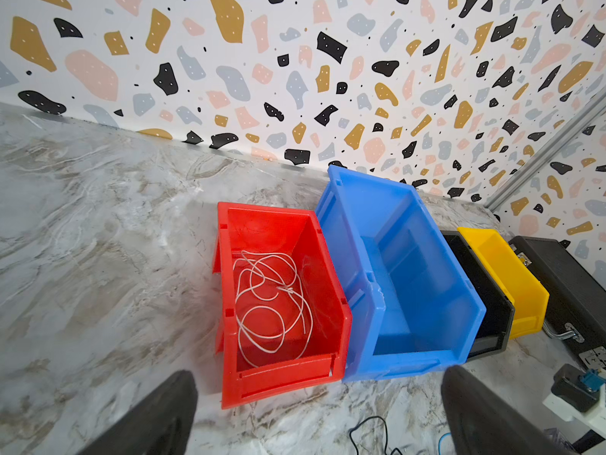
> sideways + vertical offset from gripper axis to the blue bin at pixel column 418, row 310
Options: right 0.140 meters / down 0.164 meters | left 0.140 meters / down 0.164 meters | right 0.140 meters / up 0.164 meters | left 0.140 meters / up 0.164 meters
right 0.140 meters / down 0.164 meters
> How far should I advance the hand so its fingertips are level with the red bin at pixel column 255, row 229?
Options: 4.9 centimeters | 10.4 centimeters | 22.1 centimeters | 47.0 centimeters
22.1 centimeters
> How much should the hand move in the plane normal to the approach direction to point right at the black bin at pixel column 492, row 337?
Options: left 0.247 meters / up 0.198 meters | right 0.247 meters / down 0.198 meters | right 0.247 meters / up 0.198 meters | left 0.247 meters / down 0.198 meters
right 0.247 meters / down 0.198 meters
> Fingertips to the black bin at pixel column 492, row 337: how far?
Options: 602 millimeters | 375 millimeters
375 millimeters
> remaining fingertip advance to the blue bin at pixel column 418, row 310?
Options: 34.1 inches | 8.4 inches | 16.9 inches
8.4 inches
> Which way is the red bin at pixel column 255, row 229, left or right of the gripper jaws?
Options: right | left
left
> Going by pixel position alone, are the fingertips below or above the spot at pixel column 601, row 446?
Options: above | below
above
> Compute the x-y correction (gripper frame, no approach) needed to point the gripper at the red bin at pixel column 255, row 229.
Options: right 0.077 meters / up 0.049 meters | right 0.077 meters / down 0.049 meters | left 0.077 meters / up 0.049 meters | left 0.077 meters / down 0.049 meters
left 0.077 meters / down 0.049 meters
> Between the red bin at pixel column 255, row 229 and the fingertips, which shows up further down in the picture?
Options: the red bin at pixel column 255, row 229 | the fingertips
the fingertips
